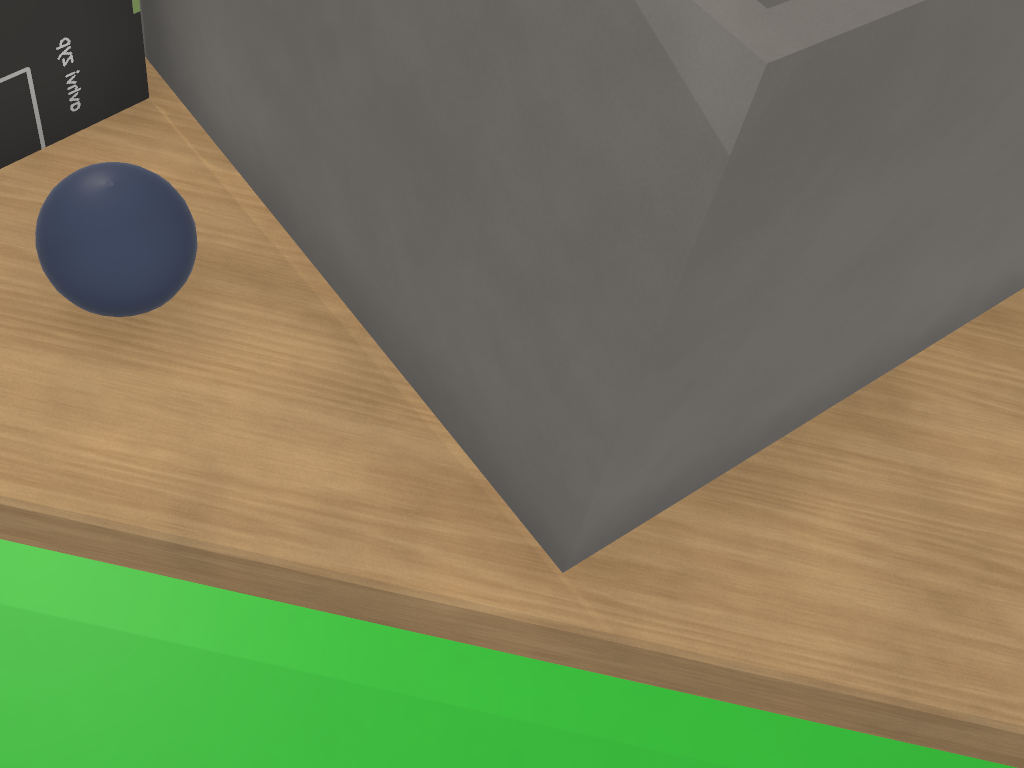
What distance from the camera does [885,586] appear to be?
17.13 inches

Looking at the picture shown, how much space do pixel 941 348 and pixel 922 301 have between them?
0.069 m

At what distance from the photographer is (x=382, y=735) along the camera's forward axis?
1.230m

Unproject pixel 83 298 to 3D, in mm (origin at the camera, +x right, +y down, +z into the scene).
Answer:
(-153, -30, 424)

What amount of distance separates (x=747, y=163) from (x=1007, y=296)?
31.4cm

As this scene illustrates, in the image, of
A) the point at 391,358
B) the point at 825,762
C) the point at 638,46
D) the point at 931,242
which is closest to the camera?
the point at 638,46

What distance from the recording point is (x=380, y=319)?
0.454m

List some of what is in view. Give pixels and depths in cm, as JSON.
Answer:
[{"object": "ball", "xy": [116, 239], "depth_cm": 41.2}]

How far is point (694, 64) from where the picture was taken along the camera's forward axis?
0.262 m

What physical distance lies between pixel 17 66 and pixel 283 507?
206mm

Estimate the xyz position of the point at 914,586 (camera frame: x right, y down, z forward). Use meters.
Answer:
(0.148, 0.074, 0.437)

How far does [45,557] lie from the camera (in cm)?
129.0

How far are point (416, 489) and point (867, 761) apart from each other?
40.79 inches

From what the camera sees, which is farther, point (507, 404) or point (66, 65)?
point (66, 65)

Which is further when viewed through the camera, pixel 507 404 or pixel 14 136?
pixel 14 136

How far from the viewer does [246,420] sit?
0.435 meters

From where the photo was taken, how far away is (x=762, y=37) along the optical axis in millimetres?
250

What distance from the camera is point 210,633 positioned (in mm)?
1267
